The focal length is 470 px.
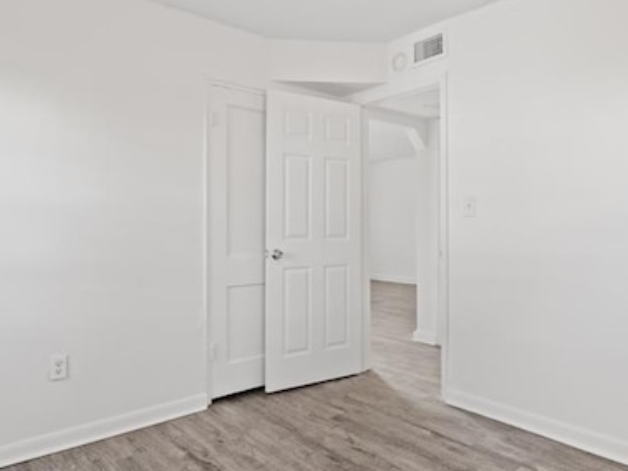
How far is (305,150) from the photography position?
3.48 metres

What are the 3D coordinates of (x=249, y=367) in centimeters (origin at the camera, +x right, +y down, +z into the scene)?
(-44, 92, 337)

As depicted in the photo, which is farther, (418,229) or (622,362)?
(418,229)

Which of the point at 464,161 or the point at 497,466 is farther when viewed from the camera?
the point at 464,161

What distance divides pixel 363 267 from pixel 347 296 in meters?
0.27

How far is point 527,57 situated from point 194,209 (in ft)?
7.29

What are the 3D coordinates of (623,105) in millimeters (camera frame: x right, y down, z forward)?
(1543, -647, 2229)

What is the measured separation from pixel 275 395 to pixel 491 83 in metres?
2.48

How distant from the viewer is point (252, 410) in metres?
3.05

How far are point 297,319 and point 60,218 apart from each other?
1.61 m

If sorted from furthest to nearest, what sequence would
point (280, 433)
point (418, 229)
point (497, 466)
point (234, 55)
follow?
point (418, 229)
point (234, 55)
point (280, 433)
point (497, 466)

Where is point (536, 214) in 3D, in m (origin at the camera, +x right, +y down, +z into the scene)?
(1.27, -0.12, 2.60)

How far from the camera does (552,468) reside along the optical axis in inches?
85.1

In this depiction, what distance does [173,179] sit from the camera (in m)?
3.04

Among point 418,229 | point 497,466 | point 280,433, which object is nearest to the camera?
point 497,466

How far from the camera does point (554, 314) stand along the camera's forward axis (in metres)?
2.51

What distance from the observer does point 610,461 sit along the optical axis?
7.22 feet

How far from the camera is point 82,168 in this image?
8.90 feet

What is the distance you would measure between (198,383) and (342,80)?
7.69ft

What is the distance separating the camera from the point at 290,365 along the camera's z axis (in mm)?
3402

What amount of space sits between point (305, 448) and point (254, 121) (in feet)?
7.10

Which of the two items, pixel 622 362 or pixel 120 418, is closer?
pixel 622 362

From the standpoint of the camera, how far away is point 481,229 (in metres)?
2.89
